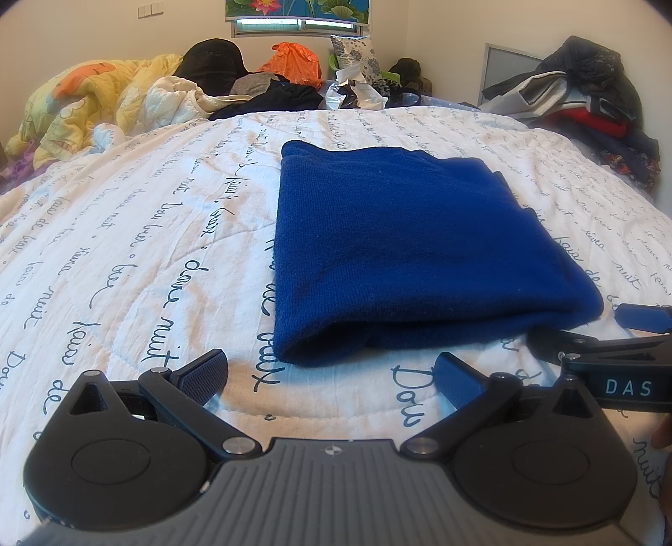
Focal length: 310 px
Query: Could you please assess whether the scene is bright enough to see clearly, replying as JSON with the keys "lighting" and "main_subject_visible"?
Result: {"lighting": "bright", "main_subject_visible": true}
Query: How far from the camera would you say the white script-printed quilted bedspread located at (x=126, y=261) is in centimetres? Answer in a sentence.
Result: The distance between the lens and the white script-printed quilted bedspread located at (x=126, y=261) is 21 cm.
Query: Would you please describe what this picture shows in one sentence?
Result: A folded blue cloth lies on a bed with a white, script-printed cover, with open gripper jaws in the foreground and piles of fabric and bags in the background.
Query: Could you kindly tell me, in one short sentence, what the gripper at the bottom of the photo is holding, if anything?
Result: The gripper at the bottom is open and holding nothing.
